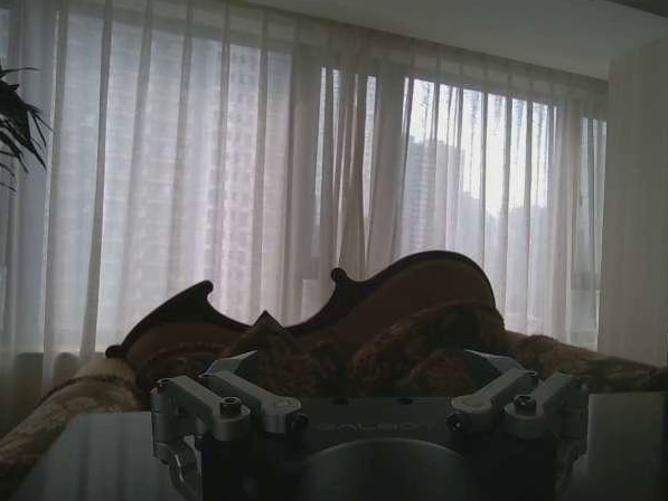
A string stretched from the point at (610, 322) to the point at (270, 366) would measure one hundred ninety-five centimetres.
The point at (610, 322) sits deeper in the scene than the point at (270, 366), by ninety-two centimetres.
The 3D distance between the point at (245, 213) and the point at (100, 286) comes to eighty-one centimetres.
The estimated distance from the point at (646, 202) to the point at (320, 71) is one hundred eighty-six centimetres.
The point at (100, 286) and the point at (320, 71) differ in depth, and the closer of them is the point at (100, 286).
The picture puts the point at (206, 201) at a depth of two hundred thirty-two centimetres.
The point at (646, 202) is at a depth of two hundred twenty centimetres.
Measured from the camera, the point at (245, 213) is two hundred thirty-eight centimetres away.
